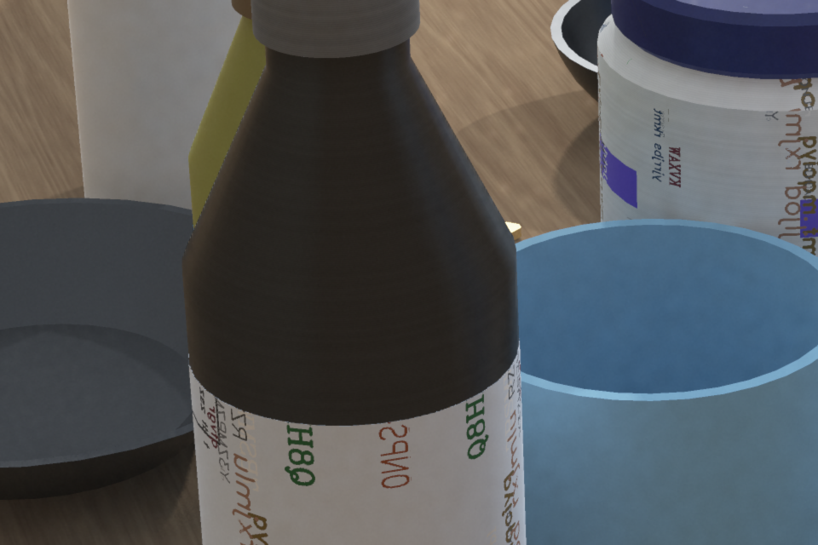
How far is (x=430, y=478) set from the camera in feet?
2.188

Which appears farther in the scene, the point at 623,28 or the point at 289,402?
the point at 623,28

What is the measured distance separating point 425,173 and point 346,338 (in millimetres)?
33

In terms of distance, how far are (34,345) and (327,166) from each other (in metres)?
0.300

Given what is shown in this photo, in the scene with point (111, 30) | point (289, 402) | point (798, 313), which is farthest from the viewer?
point (111, 30)

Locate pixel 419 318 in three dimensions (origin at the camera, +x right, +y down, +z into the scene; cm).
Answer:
(0.2, 0.8, 65.3)

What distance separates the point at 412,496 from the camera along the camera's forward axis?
66.7 centimetres

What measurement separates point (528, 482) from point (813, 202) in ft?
0.315

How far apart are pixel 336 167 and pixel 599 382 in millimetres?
174

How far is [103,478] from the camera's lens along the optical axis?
86.7cm

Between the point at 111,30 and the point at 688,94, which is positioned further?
the point at 111,30

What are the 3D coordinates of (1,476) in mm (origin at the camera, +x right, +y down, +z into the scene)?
(-94, 47, 847)

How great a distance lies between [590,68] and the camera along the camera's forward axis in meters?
1.023

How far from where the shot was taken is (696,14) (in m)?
0.778

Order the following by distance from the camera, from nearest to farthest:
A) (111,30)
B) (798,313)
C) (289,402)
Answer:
(289,402) < (798,313) < (111,30)

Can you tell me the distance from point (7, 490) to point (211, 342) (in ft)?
0.688

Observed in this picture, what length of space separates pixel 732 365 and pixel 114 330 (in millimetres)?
201

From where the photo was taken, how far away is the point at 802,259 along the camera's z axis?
2.545 feet

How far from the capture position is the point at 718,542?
73.8cm

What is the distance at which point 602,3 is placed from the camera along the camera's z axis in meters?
1.075

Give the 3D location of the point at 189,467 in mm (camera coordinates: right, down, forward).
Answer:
(-53, 47, 884)

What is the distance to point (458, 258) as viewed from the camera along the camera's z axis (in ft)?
2.158
